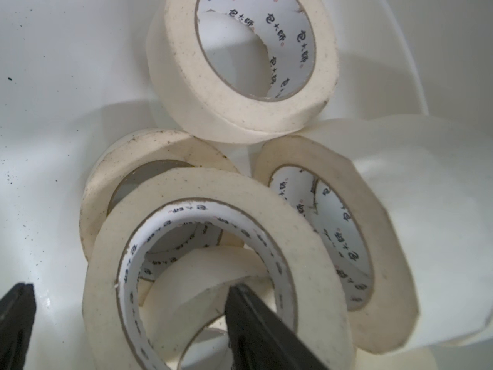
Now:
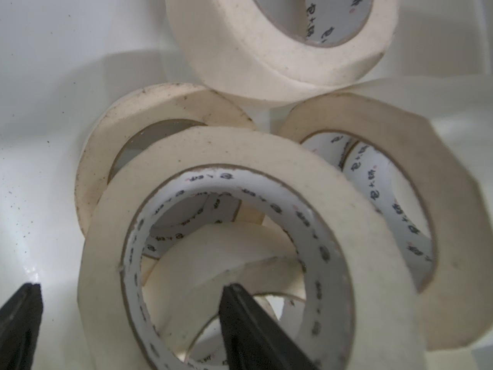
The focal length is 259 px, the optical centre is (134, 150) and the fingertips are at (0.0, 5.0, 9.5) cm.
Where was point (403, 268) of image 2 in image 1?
[334, 276]
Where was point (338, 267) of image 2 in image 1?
[286, 278]
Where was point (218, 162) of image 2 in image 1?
[192, 196]
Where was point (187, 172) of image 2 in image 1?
[169, 205]
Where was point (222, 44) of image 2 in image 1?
[191, 104]
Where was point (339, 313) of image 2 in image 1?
[289, 315]
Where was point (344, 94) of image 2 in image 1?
[296, 136]
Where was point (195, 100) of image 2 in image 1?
[176, 144]
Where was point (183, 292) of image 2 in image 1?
[172, 309]
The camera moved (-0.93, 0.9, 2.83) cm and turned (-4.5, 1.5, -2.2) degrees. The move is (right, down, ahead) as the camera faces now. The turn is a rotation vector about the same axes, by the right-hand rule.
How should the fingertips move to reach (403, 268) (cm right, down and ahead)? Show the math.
In image 1: (334, 276)
Lens distortion: small
With the camera's turn undone = (334, 276) rotated by (4.5, -1.5, 2.2) degrees = (312, 257)
Shift in x = 312 - 403 = -91 px
Pixels from centre = 312 - 134 = 178 px
Depth = (focal length * move right - pixels from centre * move ahead) / shift = (259 * (-0.93) - 178 * 2.83) / (-91) = (-240.87 - 503.74) / (-91) = -744.61 / (-91) = 8.2 cm
Right of the camera ~ 8.5 cm
Down from the camera ~ 3.5 cm
From the fingertips = (right, down, depth) - fingertips = (8.5, 3.5, 8.2) - (0.0, 5.0, 9.5) = (8.5, -1.5, -1.3) cm
Between the fingers? no
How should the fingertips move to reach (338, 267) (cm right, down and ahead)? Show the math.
In image 1: (286, 278)
Lens distortion: small
With the camera's turn undone = (286, 278) rotated by (4.5, -1.5, 2.2) degrees = (268, 257)
Shift in x = 268 - 338 = -70 px
Pixels from centre = 268 - 134 = 134 px
Depth = (focal length * move right - pixels from centre * move ahead) / shift = (259 * (-0.93) - 134 * 2.83) / (-70) = (-240.87 - 379.22) / (-70) = -620.09 / (-70) = 8.9 cm
Right of the camera ~ 7.0 cm
Down from the camera ~ 3.8 cm
From the fingertips = (right, down, depth) - fingertips = (7.0, 3.8, 8.9) - (0.0, 5.0, 9.5) = (7.0, -1.2, -0.6) cm
Between the fingers? no
